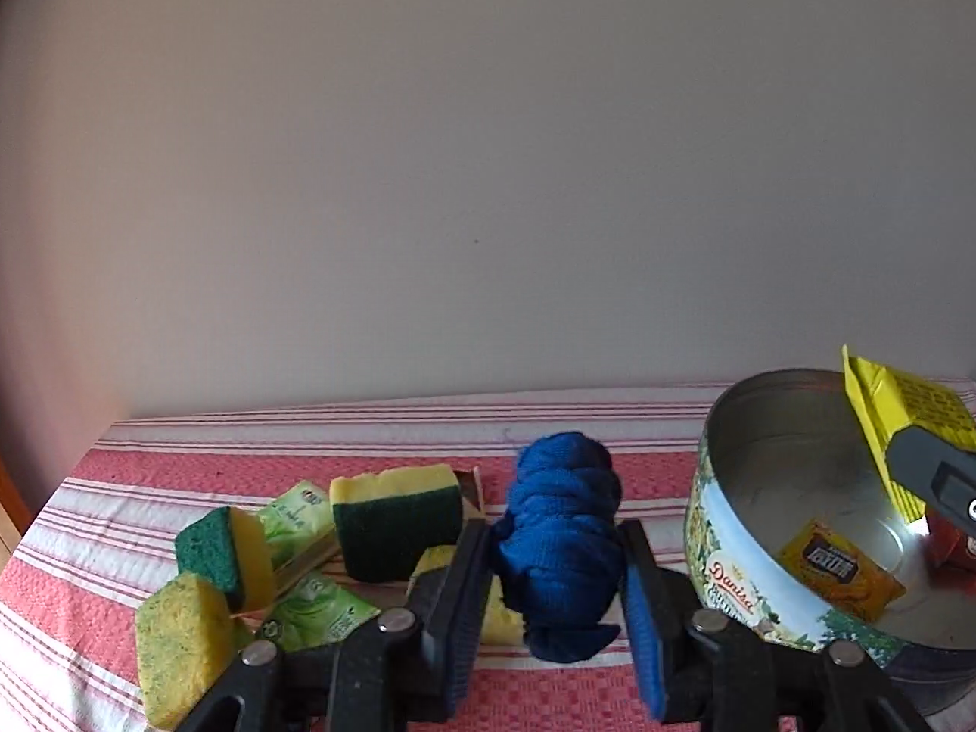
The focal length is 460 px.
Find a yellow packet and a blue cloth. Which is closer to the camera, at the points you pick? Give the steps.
Yellow packet: at (819, 556), depth ~ 22.2 cm
Blue cloth: at (558, 556), depth ~ 9.7 cm
Comparison: 9.7 < 22.2
Closer: blue cloth
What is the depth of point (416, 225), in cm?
34.4
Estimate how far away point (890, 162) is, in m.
0.33
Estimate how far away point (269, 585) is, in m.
0.19
